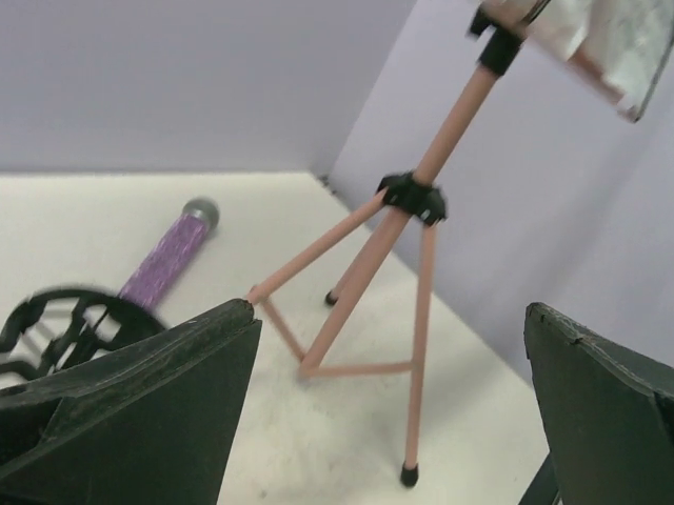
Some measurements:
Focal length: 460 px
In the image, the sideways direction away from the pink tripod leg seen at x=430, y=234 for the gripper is left.
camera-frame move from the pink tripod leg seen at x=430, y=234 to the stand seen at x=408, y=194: 20 mm to the left, 34 mm up and 15 mm back
